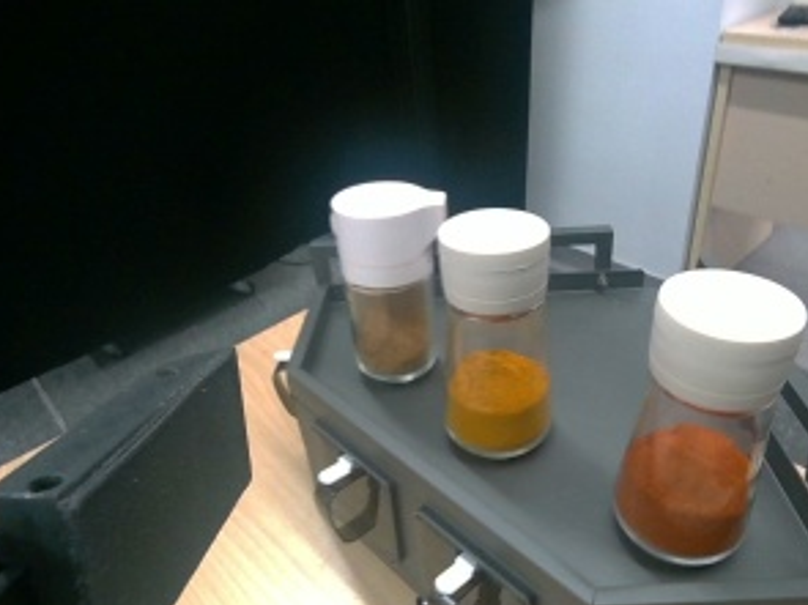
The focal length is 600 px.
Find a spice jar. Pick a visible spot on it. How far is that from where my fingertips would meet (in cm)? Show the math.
Where the fingertips would meet: at (519, 364), depth: about 11.2 cm
Spice jar: at (729, 318), depth: about 24.5 cm
Ahead = object depth - fingertip depth = 24.5 - 11.2 = 13.3 cm
Right of the fingertips: about 9.7 cm
Down from the fingertips: about -1.1 cm
Distance = sqrt(ahead^2 + right^2 + down^2) = sqrt(13.3^2 + 9.7^2 + (-1.1)^2) = 16.5 cm
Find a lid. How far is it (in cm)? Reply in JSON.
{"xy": [387, 214], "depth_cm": 36.8}
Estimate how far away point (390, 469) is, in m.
0.366
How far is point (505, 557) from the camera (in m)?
0.306
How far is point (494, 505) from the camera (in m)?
0.340
